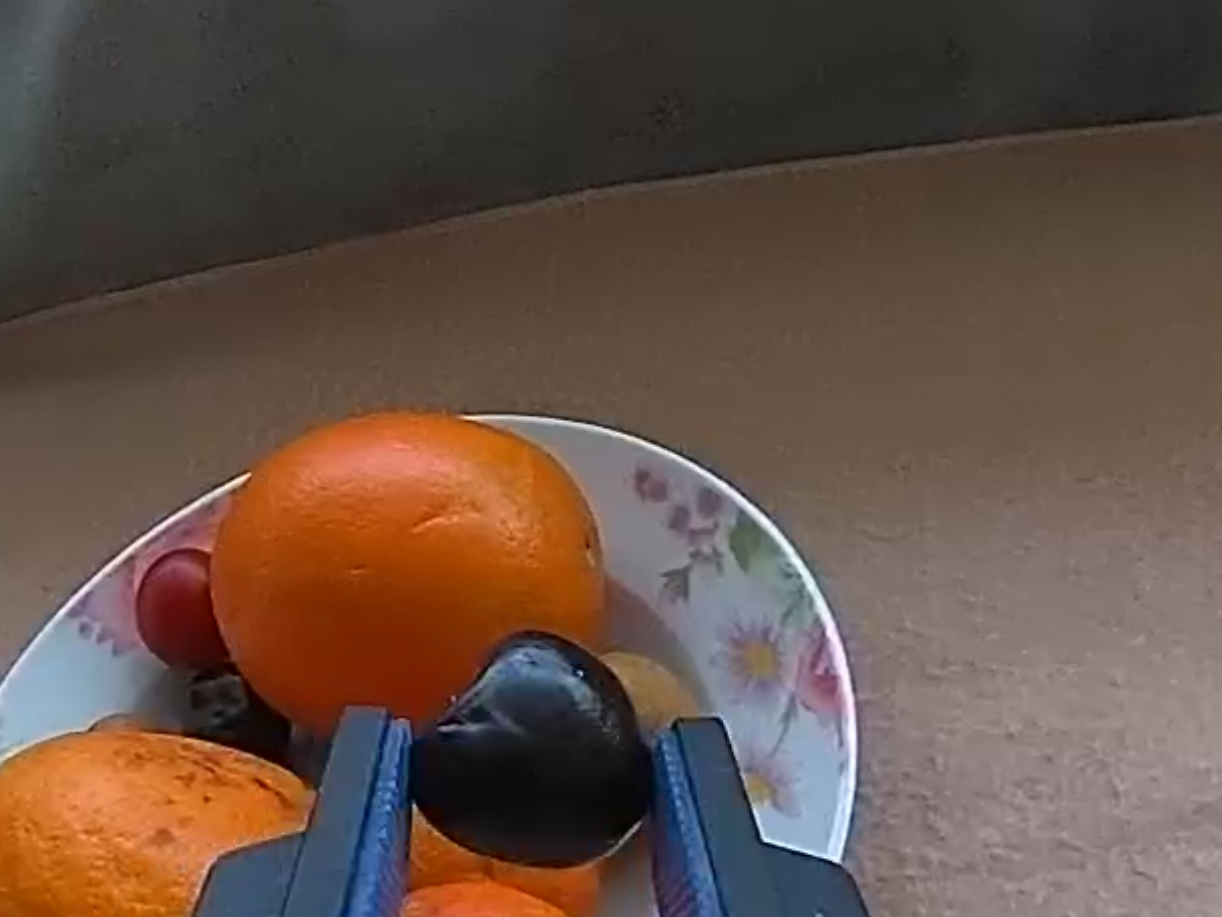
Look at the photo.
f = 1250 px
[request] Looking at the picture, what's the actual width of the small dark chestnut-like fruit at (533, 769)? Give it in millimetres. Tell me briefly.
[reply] roughly 22 millimeters
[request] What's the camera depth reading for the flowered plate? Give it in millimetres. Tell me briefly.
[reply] That's 229 millimeters.
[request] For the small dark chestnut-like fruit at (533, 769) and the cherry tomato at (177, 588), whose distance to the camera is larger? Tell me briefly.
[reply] The cherry tomato sits farther back.
